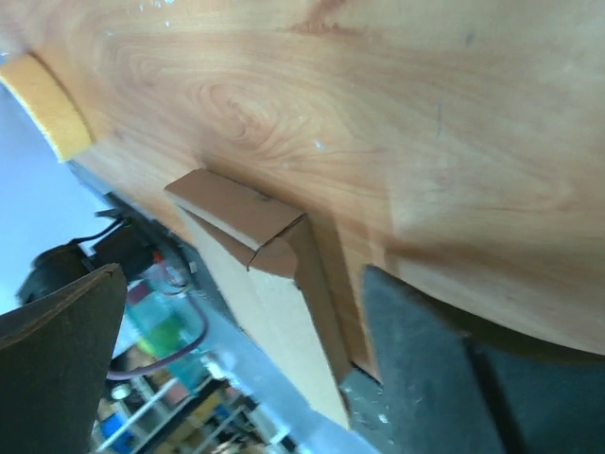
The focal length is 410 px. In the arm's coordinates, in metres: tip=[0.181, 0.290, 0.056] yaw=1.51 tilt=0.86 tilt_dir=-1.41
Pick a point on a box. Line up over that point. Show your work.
Box: pixel (251, 235)
Where the gripper would land: (303, 212)
Gap right in the picture ≈ -0.009 m
Gap up in the picture ≈ -0.009 m
Picture right, in the arm's axes = (cos(yaw), sin(yaw)) = (cos(1.51), sin(1.51)) = (0.061, 0.998)
Picture up, in the arm's axes = (-sin(yaw), cos(yaw)) = (-0.998, 0.061)
Move = gap right · picture right + gap up · picture up = -0.009 · (0.061, 0.998) + (-0.009) · (-0.998, 0.061) = (0.008, -0.010) m
New position = tip + move = (0.181, 0.290) + (0.008, -0.010) = (0.189, 0.280) m
Distance to move = √(0.008² + (-0.010)²) = 0.013 m
Lined up to begin with (within 0.02 m)? 0.013 < 0.02, so yes
